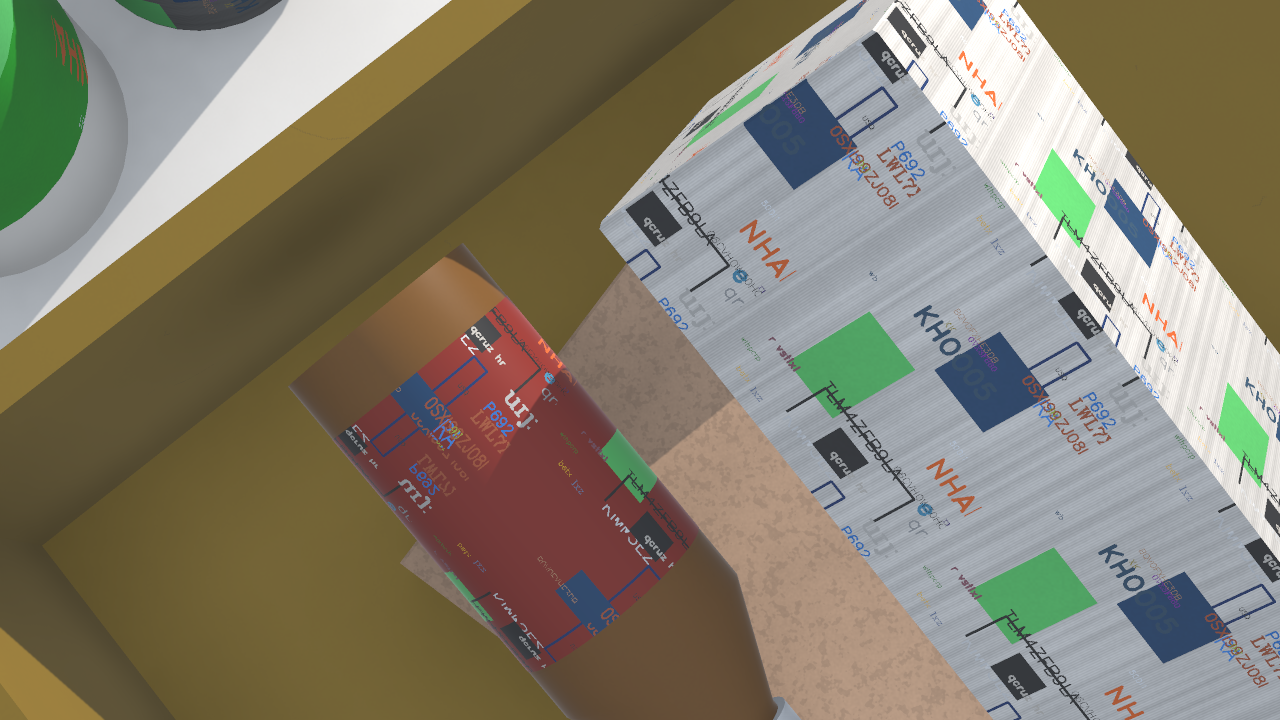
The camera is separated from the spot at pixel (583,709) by 447 mm.
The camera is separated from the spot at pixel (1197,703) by 393 mm.
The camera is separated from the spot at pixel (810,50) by 394 mm.
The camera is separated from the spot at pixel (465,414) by 433 mm.
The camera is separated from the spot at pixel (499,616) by 446 mm.
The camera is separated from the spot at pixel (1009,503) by 387 mm.
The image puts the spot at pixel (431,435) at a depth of 433 mm.
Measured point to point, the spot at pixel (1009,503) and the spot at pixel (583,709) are 112 mm apart.
